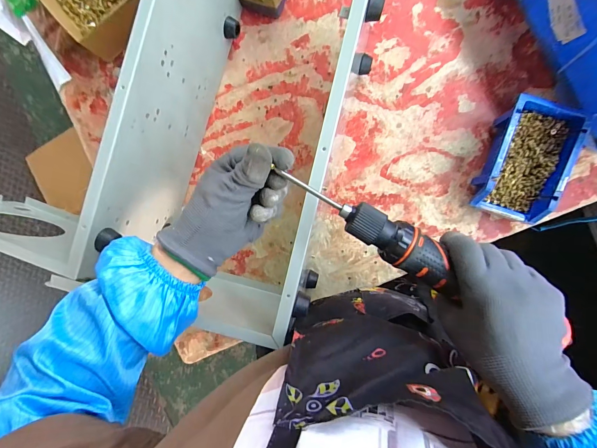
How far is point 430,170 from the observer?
51.1 centimetres

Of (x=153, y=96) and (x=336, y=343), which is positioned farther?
(x=153, y=96)

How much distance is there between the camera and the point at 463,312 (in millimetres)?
258

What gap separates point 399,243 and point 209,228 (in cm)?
16.4

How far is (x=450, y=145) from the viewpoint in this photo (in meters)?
0.504

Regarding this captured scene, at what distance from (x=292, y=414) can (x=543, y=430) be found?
18.8 cm

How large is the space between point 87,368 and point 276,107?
1.464ft

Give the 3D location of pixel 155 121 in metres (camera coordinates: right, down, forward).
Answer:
(-0.188, -0.135, 0.431)

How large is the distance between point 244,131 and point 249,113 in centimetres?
3.3

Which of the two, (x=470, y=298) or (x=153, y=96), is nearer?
(x=470, y=298)

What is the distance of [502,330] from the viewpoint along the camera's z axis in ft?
0.763

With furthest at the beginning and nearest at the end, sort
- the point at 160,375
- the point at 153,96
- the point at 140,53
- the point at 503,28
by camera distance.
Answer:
the point at 160,375
the point at 503,28
the point at 153,96
the point at 140,53

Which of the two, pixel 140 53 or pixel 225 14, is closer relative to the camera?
pixel 140 53

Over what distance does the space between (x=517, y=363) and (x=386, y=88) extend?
0.436m

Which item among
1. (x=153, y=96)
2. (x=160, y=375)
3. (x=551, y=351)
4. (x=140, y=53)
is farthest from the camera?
(x=160, y=375)

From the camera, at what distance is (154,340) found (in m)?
0.284

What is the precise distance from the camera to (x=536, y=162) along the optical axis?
1.444 feet

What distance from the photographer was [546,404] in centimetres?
22.2

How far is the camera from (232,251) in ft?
1.002

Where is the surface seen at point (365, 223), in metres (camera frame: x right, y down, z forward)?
(0.058, 0.000, 0.266)

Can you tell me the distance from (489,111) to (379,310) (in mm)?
361

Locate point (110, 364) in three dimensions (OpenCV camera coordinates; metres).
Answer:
(-0.158, 0.119, 0.271)

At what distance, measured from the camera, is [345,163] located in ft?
1.750
